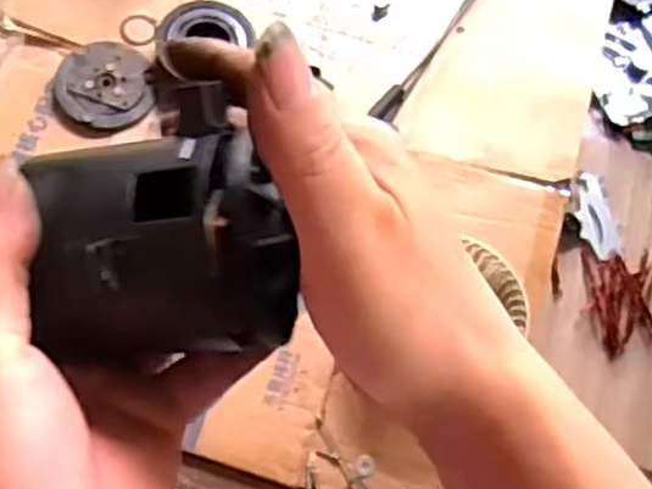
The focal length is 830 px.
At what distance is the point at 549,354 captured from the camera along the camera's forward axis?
0.834m

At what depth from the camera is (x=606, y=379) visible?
835 mm

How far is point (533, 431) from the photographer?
23.0 centimetres

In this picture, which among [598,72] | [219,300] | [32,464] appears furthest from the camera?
[598,72]

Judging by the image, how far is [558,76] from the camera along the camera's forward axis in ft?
3.017

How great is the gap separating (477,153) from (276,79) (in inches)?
27.80

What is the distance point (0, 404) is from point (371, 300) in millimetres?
101

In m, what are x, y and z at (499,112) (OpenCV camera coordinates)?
(0.183, -0.139, 0.906)

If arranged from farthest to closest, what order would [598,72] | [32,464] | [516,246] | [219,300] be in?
1. [598,72]
2. [516,246]
3. [219,300]
4. [32,464]

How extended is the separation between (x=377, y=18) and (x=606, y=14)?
0.826ft

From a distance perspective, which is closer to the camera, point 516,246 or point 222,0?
point 516,246

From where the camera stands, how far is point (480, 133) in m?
0.902

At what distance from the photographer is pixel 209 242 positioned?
240 millimetres

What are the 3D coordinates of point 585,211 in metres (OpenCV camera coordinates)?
(0.270, -0.034, 0.895)

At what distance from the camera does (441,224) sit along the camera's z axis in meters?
0.235

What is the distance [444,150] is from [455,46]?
0.130 m

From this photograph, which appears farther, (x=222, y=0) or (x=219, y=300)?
(x=222, y=0)

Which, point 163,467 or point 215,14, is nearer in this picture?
point 163,467

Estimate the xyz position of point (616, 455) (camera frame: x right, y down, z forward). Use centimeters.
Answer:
(8.3, 6.1, 24.3)

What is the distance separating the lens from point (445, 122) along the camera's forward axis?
0.905 metres

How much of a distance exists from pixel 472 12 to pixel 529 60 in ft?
0.293

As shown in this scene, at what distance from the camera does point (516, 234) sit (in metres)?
0.840
